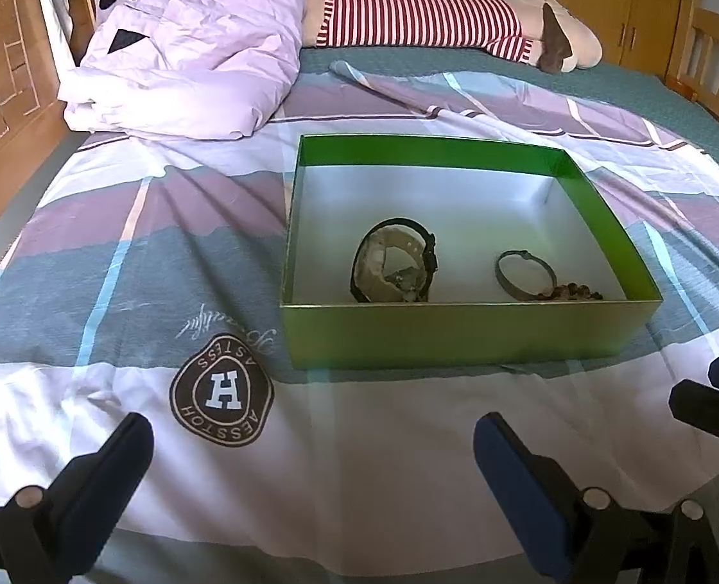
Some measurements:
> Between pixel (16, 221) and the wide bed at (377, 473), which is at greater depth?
It would be pixel (16, 221).
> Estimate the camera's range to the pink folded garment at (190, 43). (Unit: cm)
46.1 cm from the camera.
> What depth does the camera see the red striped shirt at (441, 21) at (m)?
Looks like 0.807 m.
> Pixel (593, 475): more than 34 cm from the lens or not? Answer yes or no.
no
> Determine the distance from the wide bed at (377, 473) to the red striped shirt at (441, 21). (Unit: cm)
Approximately 100.0 cm.
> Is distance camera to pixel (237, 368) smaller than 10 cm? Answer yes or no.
no
